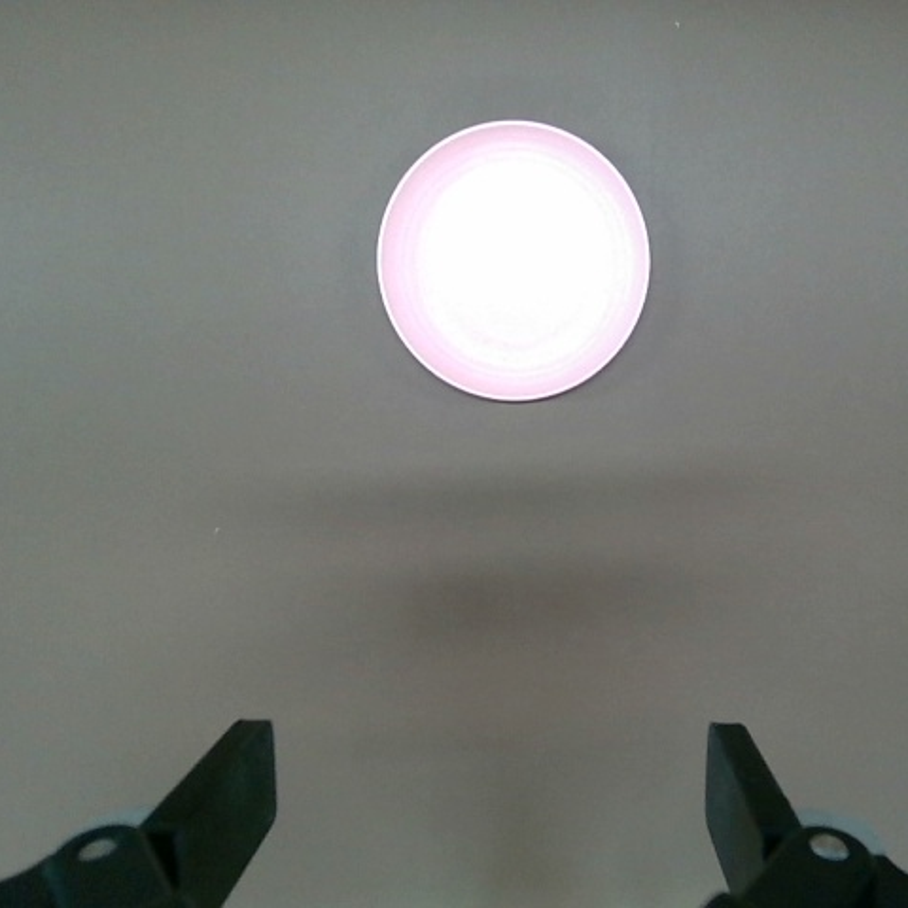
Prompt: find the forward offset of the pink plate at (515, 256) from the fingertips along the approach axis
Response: Around 399mm

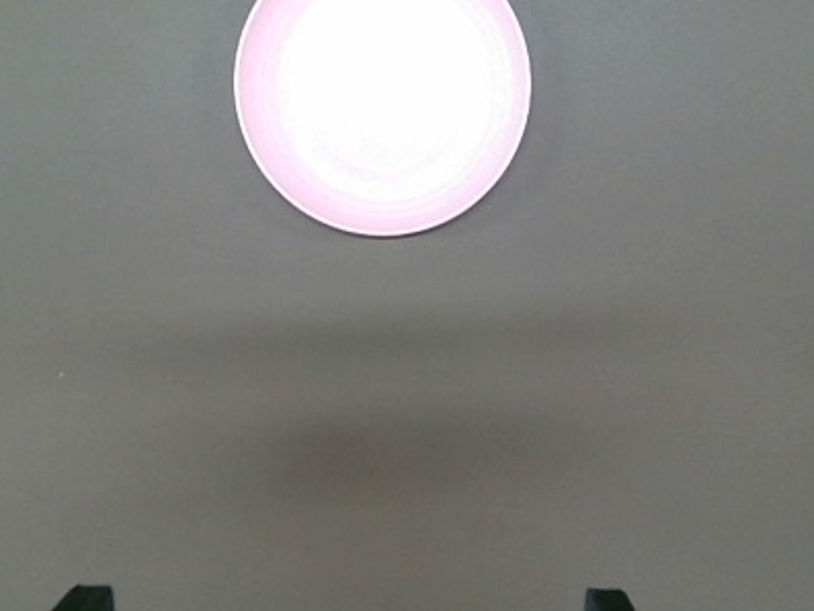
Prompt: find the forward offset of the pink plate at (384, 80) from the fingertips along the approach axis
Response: Around 397mm

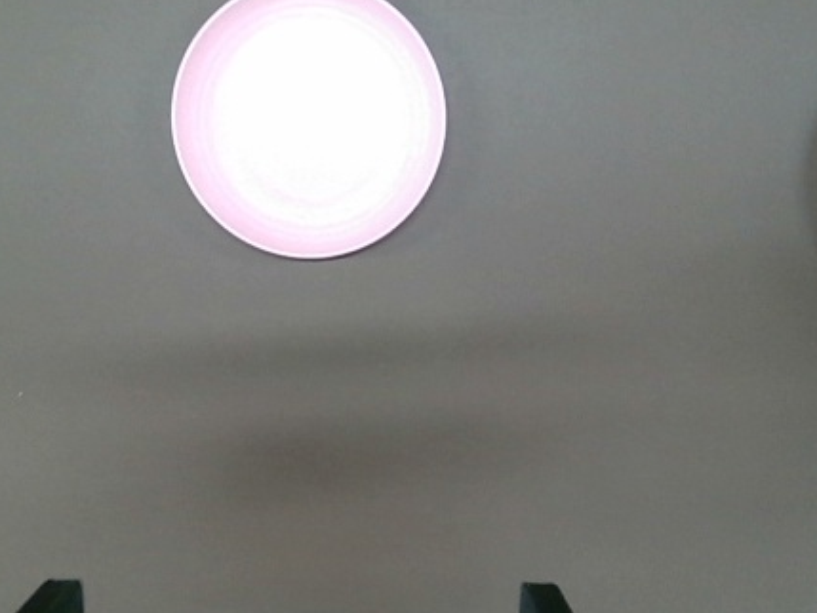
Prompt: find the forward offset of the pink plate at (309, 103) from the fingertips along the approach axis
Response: Around 397mm

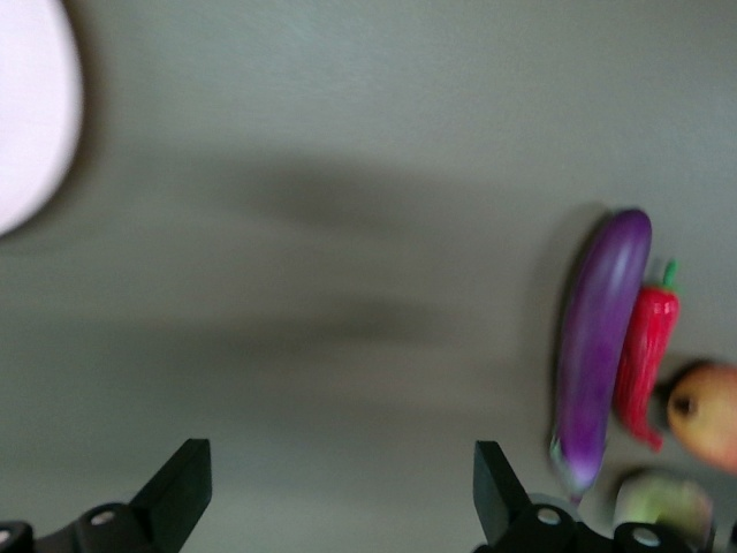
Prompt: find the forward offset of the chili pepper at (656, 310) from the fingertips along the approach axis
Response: Around 138mm

